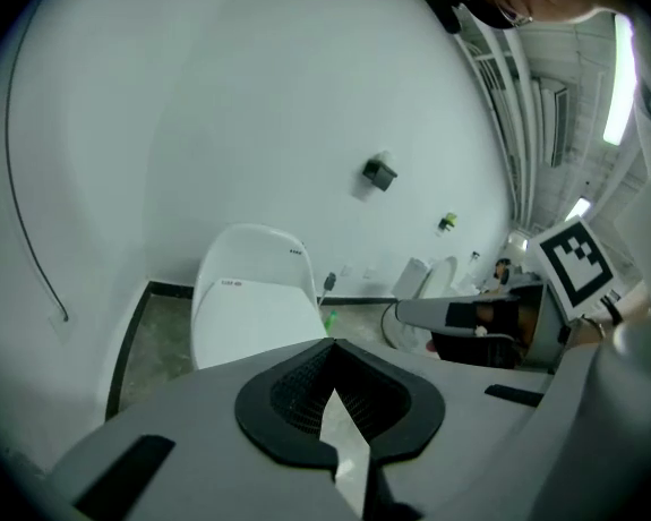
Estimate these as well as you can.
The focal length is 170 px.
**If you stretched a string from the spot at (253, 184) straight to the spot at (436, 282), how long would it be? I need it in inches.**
Around 51.6 in

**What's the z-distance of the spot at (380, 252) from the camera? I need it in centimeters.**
Around 134.4 cm

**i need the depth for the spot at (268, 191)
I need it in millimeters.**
Around 786 mm

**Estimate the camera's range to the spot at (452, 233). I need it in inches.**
Around 68.9 in

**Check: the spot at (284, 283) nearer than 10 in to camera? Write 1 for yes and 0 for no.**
0

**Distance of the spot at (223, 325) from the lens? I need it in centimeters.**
Around 38.2 cm

